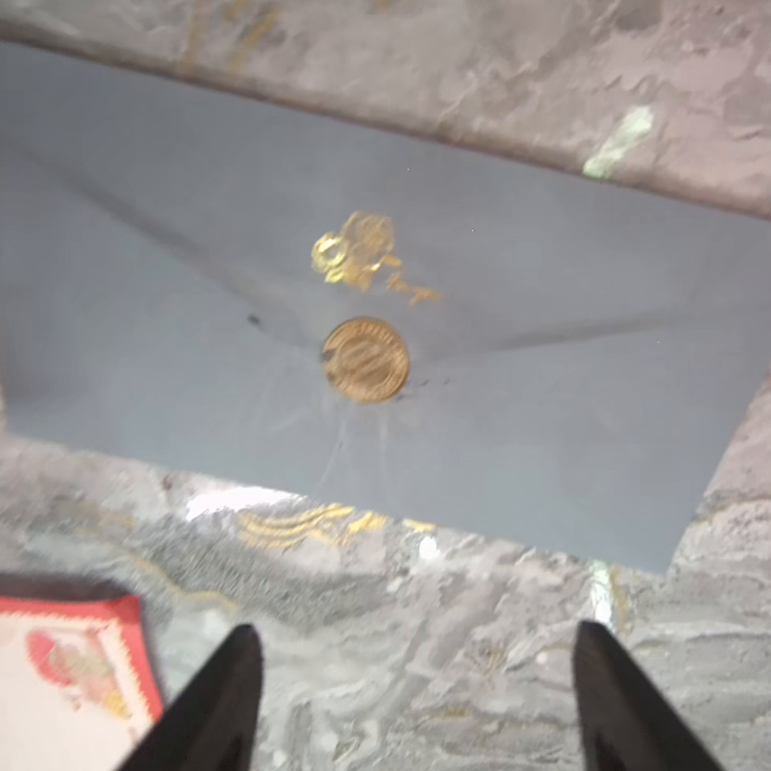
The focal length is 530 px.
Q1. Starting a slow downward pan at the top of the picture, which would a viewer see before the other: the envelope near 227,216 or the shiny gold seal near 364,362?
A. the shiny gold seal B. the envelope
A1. B.

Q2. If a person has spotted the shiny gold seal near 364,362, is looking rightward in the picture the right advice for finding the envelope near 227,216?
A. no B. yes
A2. A.

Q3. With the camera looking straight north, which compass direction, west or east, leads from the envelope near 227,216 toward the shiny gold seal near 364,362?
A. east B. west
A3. A.

